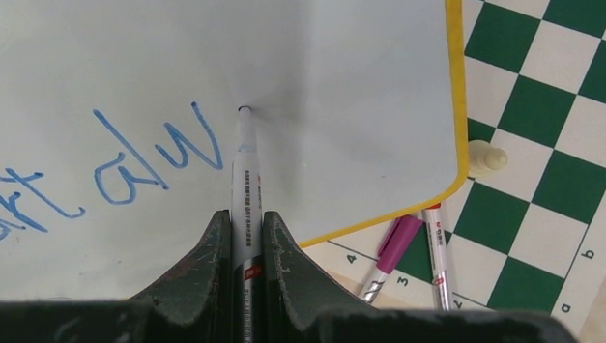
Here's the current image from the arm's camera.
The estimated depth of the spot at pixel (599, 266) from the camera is 28.0 centimeters.
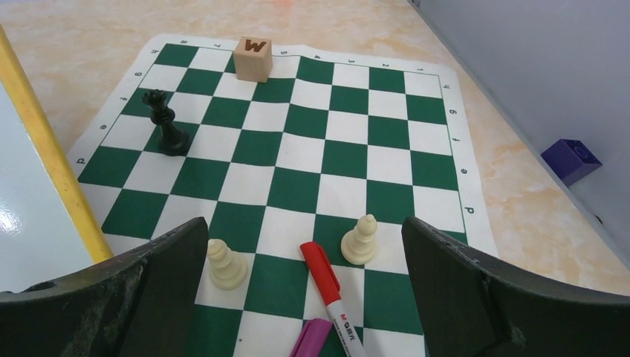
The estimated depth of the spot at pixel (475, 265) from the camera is 8.9 centimeters.
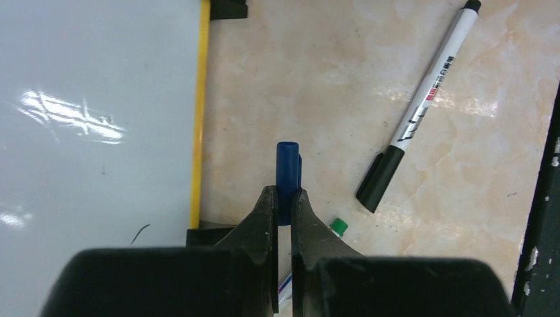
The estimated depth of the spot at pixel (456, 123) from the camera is 17.6 centimeters.
